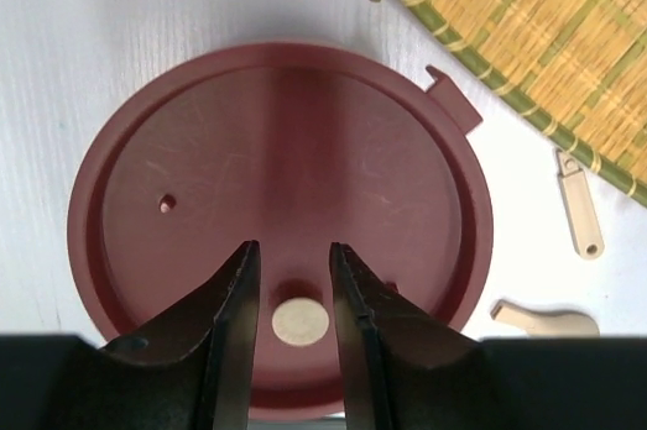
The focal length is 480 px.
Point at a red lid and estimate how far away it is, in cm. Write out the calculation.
Pixel: (296, 147)
Edge pixels: (79, 173), (483, 285)
Apparent size = sqrt((483 - 79)^2 + (285 - 173)^2) = 419 px
True size: about 14.3 cm
Depth = focal length * true size / apparent size = 480 * 14.3 / 419 = 16.4 cm
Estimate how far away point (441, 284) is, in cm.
17.9
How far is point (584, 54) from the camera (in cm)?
23.4
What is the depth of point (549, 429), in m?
0.030
